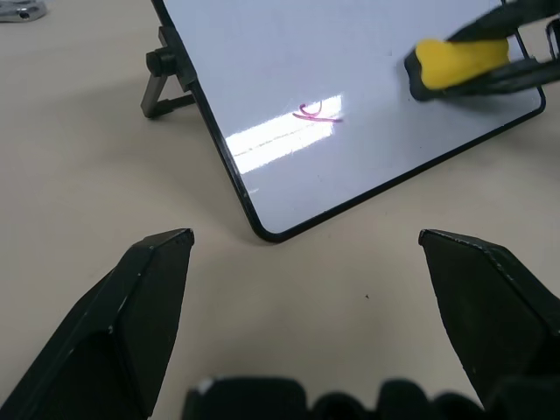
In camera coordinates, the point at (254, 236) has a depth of 19.0 cm.
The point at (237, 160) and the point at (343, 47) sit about 10.4 cm from each other.
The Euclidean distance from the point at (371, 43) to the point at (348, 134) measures 6.8 cm.
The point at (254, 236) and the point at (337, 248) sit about 4.6 cm from each other.
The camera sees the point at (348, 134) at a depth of 21.1 cm.
